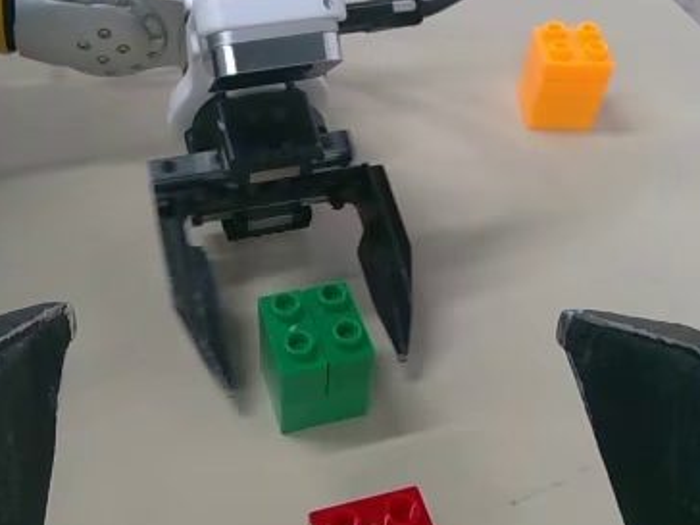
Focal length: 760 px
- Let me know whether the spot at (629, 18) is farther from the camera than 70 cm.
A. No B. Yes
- A
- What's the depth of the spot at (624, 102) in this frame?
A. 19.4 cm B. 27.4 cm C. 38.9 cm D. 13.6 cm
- C
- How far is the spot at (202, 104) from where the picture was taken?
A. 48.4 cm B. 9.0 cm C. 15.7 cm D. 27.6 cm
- D
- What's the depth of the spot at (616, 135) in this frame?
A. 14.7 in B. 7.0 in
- A
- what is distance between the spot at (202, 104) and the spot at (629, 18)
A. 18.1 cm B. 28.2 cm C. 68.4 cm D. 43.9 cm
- B
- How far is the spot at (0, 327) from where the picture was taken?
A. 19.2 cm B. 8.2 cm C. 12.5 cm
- B
